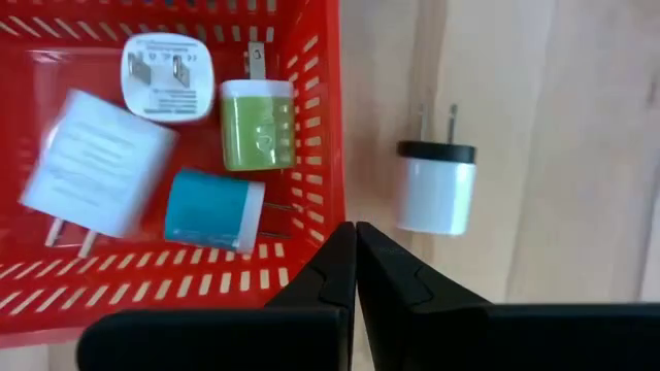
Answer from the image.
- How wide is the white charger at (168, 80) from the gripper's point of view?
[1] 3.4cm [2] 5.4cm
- [1] 3.4cm
